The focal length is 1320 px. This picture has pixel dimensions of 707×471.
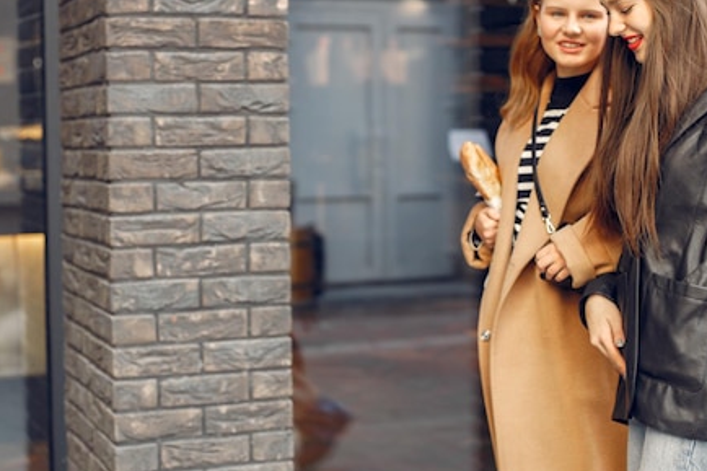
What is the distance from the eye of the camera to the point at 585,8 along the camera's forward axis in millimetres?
3318

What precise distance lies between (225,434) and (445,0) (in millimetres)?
11135

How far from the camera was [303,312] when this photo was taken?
12.8 meters

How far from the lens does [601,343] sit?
3042mm

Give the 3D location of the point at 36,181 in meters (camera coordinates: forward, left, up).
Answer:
(5.24, 1.25, 0.21)

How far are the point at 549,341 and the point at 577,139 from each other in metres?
0.54

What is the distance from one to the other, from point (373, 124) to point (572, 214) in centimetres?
1103

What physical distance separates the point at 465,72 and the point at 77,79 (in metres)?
10.8

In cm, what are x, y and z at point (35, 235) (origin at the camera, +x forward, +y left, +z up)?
(524, 125, 0)

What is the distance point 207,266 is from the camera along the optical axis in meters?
3.84

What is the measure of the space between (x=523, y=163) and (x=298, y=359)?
5845 mm

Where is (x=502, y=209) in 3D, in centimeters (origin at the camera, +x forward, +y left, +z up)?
(355, -40, 7)

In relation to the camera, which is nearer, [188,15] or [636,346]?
[636,346]

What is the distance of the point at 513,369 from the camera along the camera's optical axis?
349 cm

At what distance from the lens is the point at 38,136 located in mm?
5313

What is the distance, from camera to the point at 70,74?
13.7ft

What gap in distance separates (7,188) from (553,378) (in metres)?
3.03

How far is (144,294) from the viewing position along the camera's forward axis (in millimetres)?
3799

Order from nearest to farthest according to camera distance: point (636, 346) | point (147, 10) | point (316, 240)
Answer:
point (636, 346) < point (147, 10) < point (316, 240)

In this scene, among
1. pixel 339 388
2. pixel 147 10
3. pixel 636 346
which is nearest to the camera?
pixel 636 346

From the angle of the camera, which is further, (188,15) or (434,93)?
(434,93)

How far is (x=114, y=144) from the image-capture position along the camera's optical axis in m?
3.75
